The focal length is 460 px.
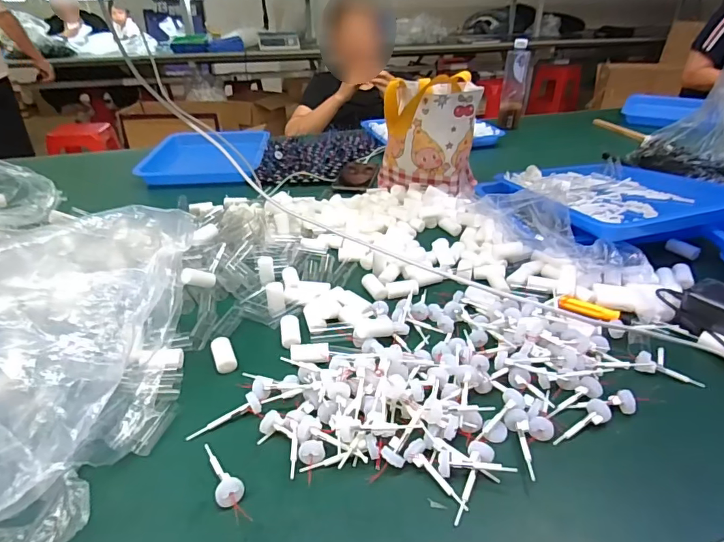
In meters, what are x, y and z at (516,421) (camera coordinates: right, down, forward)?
(0.136, 0.133, 0.404)

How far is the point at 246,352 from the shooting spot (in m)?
0.503

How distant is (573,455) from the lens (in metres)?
0.393

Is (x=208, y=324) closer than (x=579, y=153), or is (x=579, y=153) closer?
(x=208, y=324)

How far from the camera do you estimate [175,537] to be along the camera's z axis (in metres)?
0.328

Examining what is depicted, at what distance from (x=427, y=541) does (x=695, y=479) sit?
23.5cm

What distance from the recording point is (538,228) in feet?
1.951

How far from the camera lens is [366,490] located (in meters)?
0.359

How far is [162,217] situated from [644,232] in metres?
0.605

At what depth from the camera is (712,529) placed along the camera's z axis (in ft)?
1.107

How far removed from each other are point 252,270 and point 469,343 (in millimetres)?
305

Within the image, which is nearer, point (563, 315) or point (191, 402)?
point (191, 402)

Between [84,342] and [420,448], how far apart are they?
0.289m

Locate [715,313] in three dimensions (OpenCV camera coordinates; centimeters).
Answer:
(38.7, 4.6, 50.1)

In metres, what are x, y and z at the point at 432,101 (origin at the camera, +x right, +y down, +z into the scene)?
(0.121, -0.292, 0.791)

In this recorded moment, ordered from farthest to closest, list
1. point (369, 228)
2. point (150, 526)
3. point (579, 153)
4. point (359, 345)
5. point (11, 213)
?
point (579, 153) > point (11, 213) > point (369, 228) > point (359, 345) > point (150, 526)

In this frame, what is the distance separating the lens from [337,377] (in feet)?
1.414

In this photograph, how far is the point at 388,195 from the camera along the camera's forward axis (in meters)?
0.813

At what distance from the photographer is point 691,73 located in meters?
1.772

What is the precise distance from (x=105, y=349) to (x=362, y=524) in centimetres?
24.7

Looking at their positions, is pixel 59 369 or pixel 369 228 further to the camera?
pixel 369 228

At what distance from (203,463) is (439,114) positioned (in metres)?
0.662

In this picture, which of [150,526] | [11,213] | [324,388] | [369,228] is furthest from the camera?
[11,213]
